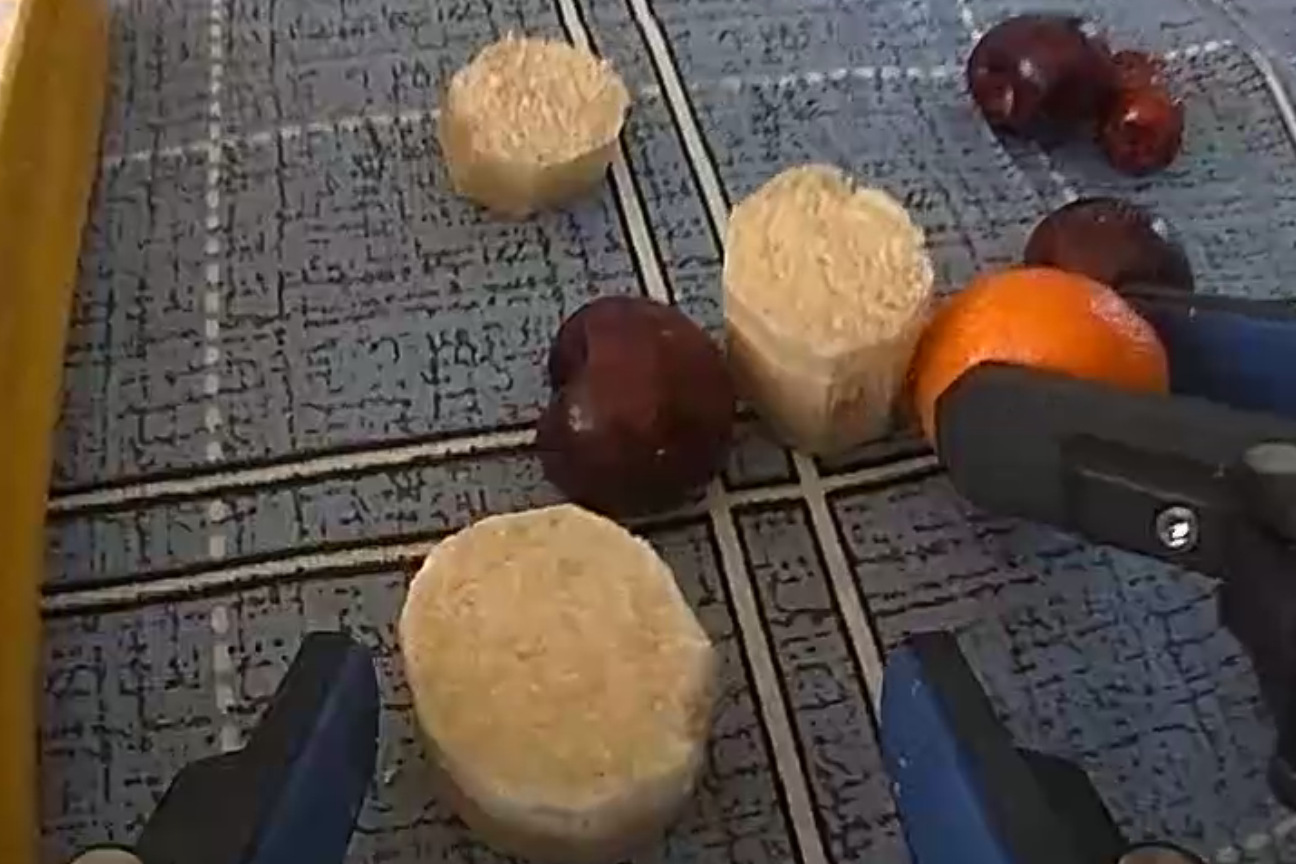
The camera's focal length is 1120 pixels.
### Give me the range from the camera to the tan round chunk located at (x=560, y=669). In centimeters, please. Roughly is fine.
roughly 11 centimeters

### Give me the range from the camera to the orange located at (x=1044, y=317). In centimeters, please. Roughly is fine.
roughly 14 centimeters

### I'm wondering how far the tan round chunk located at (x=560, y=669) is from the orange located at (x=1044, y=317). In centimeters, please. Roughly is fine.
roughly 8 centimeters

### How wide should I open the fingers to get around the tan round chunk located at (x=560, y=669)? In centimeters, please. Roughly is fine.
roughly 3 centimeters

